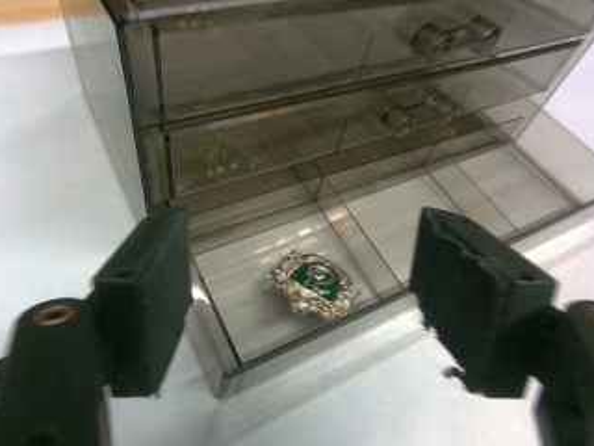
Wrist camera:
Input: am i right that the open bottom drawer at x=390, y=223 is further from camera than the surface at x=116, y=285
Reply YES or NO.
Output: YES.
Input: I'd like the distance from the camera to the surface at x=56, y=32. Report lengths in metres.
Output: 0.254 metres.
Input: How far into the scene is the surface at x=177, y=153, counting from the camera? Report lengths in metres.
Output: 0.126 metres.
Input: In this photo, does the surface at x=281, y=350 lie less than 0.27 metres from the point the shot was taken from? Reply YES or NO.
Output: YES.
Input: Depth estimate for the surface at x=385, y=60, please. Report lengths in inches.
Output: 5.7 inches.
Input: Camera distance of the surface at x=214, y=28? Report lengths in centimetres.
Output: 10.2 centimetres.
